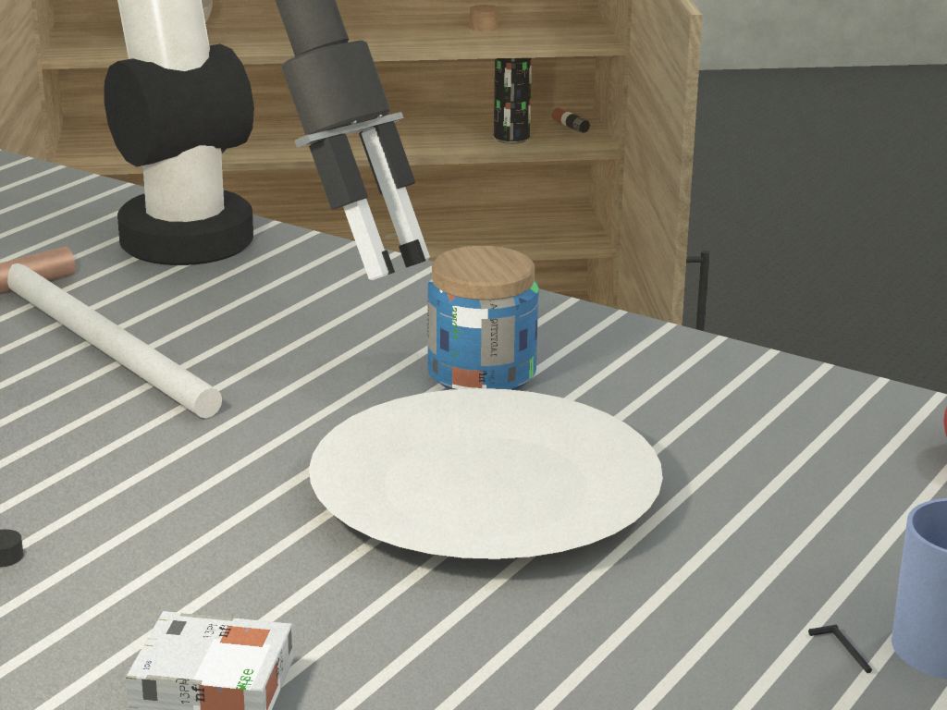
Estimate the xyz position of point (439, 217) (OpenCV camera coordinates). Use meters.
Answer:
(-0.052, -0.212, 2.778)

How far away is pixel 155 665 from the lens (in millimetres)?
1059

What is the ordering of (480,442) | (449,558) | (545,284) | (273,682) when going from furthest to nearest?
(545,284) > (480,442) > (449,558) > (273,682)

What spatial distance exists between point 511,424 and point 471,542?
0.180 m

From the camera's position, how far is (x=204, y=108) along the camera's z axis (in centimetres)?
164.7

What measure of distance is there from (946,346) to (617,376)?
1791 mm

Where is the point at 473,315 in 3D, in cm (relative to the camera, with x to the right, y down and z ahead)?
(0.0, -3.1, 141.1)

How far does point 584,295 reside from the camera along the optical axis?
9.508 feet

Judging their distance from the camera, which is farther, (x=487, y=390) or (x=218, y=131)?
(x=218, y=131)

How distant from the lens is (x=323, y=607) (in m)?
1.164

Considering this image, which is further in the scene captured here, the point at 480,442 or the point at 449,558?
the point at 480,442

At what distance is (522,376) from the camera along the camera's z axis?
144.8cm

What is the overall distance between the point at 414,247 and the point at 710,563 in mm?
378

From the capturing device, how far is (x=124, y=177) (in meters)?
2.737

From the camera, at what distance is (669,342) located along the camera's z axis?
154.3 centimetres

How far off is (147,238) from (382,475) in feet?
1.564

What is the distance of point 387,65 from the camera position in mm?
2715
